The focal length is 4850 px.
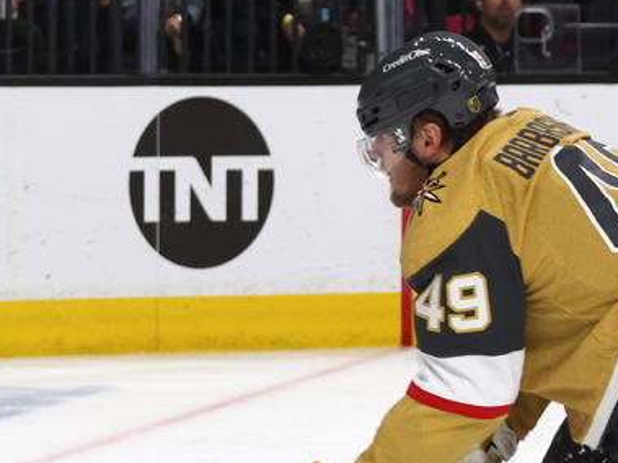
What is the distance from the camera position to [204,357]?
1581 cm

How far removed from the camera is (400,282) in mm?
16053

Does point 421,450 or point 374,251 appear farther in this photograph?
point 374,251

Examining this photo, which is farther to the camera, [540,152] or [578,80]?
[578,80]

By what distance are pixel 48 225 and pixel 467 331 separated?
10.1 m

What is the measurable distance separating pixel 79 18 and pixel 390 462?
413 inches

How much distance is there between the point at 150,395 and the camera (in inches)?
544

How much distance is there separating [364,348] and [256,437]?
4.23m

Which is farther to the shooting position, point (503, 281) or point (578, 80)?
point (578, 80)

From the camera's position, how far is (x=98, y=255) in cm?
1591

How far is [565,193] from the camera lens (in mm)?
5889

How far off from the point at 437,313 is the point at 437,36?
528 mm

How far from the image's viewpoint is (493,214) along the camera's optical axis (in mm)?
5805

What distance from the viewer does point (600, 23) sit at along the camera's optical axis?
1710 centimetres

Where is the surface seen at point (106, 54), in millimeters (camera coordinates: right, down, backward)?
(-672, -589, -16135)

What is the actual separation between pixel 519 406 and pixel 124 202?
9.28 m

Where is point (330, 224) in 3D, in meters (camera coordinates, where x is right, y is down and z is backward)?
(0.07, -0.02, -16.26)

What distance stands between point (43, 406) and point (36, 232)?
2.54 metres

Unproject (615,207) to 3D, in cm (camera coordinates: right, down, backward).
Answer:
(37, -3, -594)

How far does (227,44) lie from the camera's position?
16470mm

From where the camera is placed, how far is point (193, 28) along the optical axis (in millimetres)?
16386
